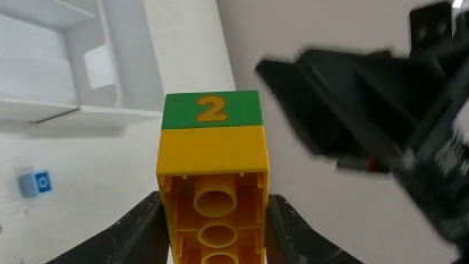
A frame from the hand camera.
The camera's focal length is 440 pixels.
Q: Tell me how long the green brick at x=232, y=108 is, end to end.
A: 0.030 m
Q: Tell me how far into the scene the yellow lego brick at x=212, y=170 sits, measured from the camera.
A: 0.121 m
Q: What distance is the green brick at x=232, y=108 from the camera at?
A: 0.138 m
